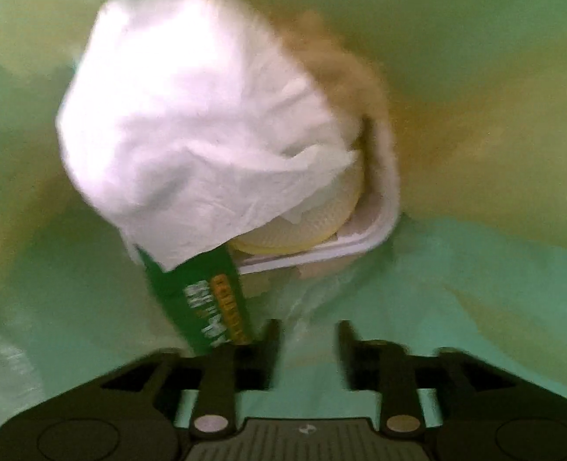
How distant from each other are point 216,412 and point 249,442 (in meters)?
0.013

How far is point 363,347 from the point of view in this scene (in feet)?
0.323

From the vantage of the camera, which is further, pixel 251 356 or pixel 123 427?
pixel 251 356

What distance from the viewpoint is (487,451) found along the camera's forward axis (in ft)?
0.127

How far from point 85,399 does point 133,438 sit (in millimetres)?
19

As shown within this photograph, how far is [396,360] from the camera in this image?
0.083 meters

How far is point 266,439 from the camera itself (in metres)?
0.051

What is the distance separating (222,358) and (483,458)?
69 millimetres

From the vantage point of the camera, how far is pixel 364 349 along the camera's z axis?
3.81 inches

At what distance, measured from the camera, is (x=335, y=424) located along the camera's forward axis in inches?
2.18

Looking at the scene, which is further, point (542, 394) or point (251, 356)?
point (251, 356)

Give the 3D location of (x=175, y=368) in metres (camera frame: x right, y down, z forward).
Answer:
(-0.030, 0.037, 0.080)

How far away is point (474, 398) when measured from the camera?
0.056 metres

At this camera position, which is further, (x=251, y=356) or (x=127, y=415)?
(x=251, y=356)

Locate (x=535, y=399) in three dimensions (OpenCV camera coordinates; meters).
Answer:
(0.055, 0.037, 0.049)

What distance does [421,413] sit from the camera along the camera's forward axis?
2.18 inches
